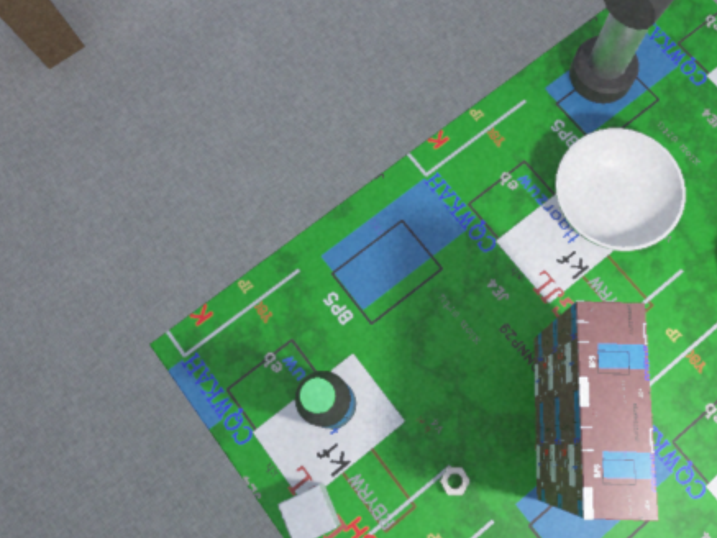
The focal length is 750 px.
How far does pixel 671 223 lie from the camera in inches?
31.25

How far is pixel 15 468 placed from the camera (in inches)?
68.57

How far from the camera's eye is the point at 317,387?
684mm

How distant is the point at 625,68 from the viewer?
834 mm

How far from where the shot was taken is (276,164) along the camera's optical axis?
1.87m

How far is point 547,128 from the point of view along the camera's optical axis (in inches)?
34.46

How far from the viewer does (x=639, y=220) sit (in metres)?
0.84

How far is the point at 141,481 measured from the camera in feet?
5.63

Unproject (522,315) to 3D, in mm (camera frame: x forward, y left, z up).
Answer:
(826, -183, -52)

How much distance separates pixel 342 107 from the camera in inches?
74.62
